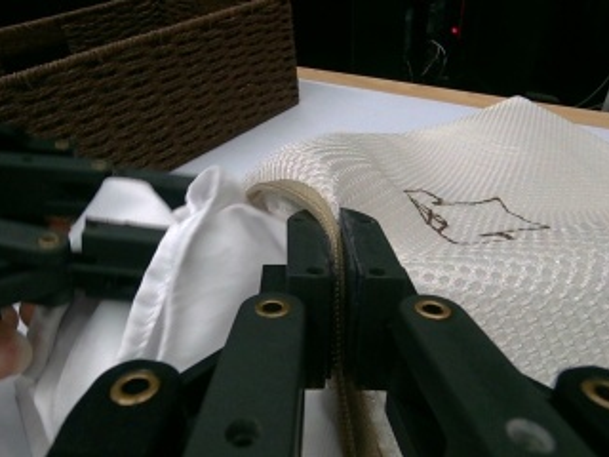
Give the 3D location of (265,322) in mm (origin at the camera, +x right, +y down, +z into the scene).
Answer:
(-6, 15, 68)

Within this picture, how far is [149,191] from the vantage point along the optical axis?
143 millimetres

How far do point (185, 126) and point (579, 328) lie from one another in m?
0.333

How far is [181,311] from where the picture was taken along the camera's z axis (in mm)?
97

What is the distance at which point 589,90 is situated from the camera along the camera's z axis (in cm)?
143.5

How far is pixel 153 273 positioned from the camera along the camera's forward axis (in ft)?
0.336

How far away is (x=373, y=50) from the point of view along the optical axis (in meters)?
1.482

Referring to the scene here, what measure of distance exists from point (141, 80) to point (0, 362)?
268 mm

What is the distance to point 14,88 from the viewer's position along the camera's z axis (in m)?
0.275

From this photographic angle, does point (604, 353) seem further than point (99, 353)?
Yes

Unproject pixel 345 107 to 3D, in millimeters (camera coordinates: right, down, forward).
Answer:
(45, -135, 463)

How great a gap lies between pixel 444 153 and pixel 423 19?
1.593m

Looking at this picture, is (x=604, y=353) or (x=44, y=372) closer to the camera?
(x=44, y=372)

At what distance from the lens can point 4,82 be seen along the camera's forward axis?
0.886 ft

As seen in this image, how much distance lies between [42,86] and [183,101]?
0.114 meters

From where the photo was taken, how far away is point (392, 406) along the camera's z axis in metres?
0.076

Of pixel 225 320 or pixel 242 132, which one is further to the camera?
pixel 242 132
